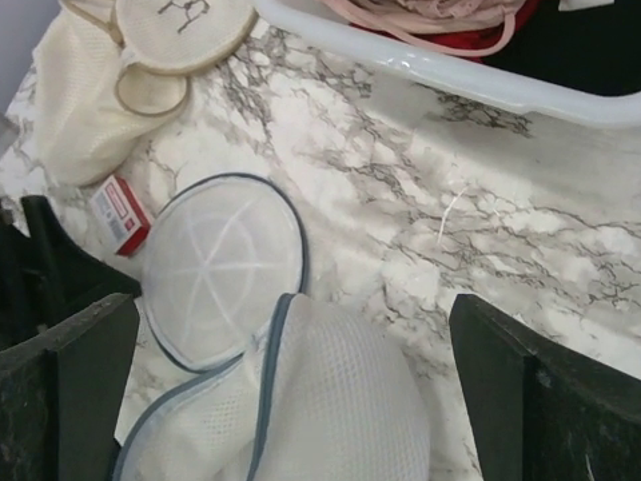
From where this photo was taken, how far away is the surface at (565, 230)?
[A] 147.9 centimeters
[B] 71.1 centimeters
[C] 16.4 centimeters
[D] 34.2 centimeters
D

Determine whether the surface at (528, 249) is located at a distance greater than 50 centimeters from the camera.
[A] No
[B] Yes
A

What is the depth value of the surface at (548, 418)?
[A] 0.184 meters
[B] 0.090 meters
B

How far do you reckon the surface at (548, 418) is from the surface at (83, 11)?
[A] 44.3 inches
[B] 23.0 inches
B

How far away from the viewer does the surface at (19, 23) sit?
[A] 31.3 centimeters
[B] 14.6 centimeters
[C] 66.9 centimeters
C

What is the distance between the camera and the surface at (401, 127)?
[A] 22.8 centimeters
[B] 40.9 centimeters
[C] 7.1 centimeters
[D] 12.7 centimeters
B

